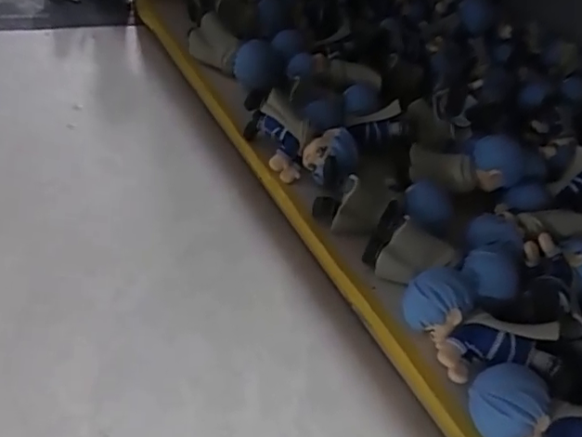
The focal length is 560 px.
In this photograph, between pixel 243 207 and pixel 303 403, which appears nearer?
pixel 303 403

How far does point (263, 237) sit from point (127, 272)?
64 millimetres

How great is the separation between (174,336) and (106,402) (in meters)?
0.04

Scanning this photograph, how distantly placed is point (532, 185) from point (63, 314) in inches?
8.85

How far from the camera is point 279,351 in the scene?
0.22 meters

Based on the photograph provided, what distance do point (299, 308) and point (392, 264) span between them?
4.4cm

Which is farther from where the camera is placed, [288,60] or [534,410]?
[288,60]

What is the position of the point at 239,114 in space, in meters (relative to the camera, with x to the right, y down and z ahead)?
(-0.029, -0.057, 0.305)

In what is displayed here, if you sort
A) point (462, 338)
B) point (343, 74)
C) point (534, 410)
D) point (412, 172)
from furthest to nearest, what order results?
point (343, 74)
point (412, 172)
point (462, 338)
point (534, 410)

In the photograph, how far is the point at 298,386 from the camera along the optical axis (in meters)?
0.21

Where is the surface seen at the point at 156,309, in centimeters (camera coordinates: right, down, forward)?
(-5.5, 3.7, 22.5)

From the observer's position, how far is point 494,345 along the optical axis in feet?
0.68

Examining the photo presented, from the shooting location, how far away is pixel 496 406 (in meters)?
0.18

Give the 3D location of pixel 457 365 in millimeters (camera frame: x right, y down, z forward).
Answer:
(60, 53, 203)

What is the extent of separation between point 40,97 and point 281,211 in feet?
0.51

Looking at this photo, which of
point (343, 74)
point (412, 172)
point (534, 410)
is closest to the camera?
point (534, 410)

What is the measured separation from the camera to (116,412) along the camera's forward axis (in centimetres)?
19.0

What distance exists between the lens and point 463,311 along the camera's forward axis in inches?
8.29

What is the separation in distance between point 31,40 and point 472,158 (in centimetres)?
28.6

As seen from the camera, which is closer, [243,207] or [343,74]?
[243,207]

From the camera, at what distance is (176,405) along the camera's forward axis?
19.6cm

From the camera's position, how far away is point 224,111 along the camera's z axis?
1.048ft

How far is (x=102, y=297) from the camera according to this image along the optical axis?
22.6cm
